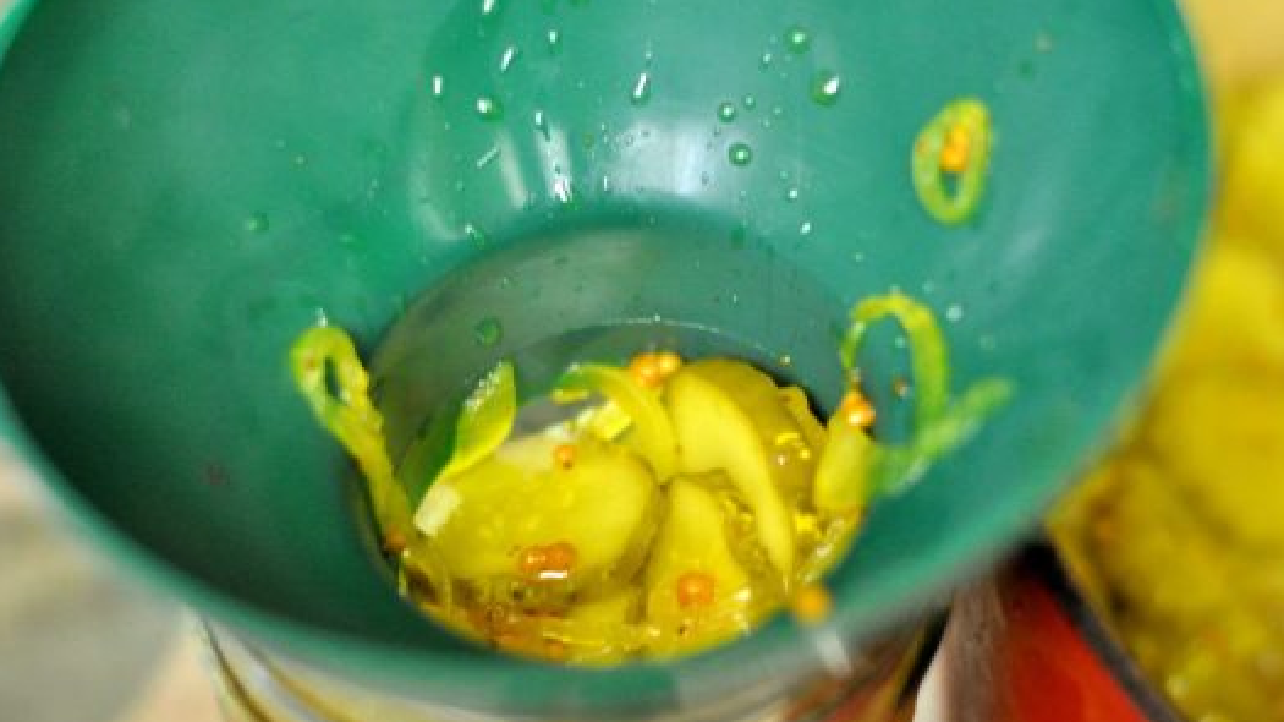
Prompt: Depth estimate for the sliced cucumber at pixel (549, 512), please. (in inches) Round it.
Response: 14 in.

